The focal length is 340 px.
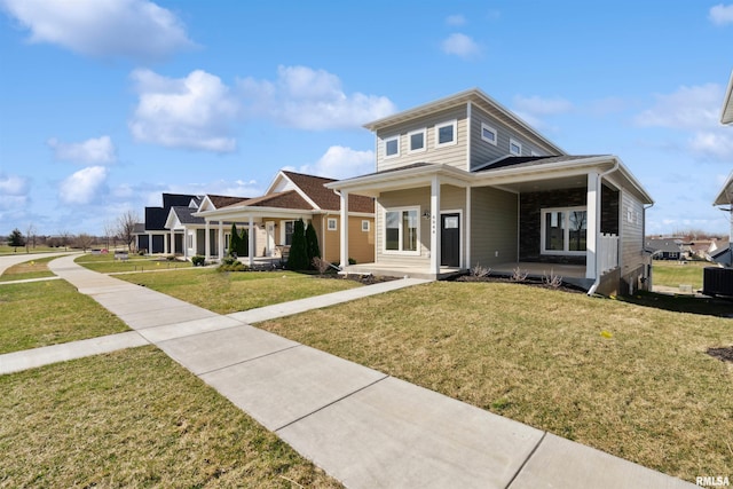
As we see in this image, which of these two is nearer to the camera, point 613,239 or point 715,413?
point 715,413

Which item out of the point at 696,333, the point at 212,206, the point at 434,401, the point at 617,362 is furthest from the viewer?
the point at 212,206

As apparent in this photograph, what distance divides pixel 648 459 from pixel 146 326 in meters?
7.34

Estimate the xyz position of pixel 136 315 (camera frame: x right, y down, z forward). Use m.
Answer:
(-4.94, 1.53, 7.30)

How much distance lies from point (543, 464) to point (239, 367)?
349 cm

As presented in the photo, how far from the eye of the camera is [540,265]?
13094 mm

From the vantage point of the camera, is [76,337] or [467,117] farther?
[467,117]

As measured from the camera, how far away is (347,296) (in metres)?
8.69

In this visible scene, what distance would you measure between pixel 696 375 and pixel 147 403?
616 cm

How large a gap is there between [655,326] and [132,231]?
54103mm

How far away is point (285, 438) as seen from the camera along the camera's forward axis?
2.83 meters

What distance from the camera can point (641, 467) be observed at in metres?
2.46

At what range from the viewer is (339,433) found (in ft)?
9.49

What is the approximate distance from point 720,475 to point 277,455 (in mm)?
3186

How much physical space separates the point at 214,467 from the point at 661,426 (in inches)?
147

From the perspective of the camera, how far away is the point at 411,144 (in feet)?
44.6

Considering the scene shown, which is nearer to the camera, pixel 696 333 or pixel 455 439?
pixel 455 439

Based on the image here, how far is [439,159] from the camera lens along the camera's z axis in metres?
12.8

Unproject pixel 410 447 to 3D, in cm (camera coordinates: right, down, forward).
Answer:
(35, 161, 269)

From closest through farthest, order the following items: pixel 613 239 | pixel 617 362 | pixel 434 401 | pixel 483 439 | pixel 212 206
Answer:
1. pixel 483 439
2. pixel 434 401
3. pixel 617 362
4. pixel 613 239
5. pixel 212 206

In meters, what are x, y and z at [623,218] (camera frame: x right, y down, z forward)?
(9.77, -1.00, 12.89)

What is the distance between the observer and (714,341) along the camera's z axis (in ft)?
17.4

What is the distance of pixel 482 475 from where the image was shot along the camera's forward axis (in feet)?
7.77
